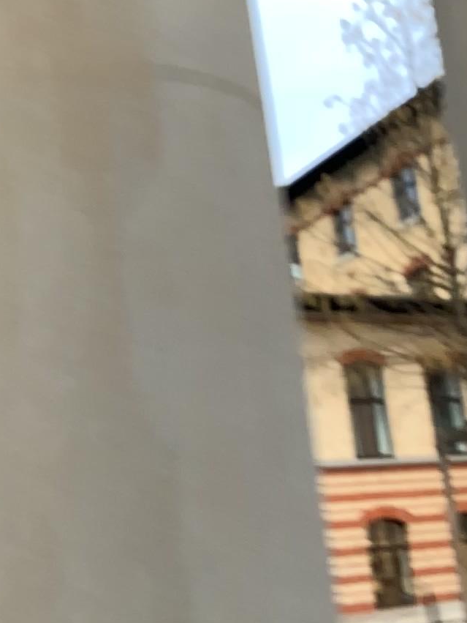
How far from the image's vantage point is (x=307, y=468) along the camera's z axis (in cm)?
95

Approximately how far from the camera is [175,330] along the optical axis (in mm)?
893

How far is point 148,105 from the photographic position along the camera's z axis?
0.94 meters

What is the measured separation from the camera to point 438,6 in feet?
4.96

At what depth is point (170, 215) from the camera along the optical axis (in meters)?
0.92

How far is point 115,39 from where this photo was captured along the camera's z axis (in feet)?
3.10

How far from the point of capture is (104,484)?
0.85 m

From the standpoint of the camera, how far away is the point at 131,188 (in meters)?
0.91
